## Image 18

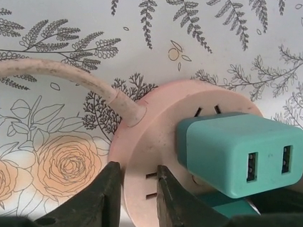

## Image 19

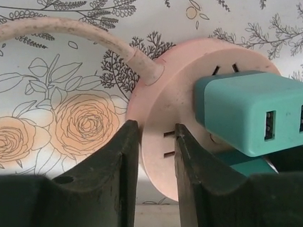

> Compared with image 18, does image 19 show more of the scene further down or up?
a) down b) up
a
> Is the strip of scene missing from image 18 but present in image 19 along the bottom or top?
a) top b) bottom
b
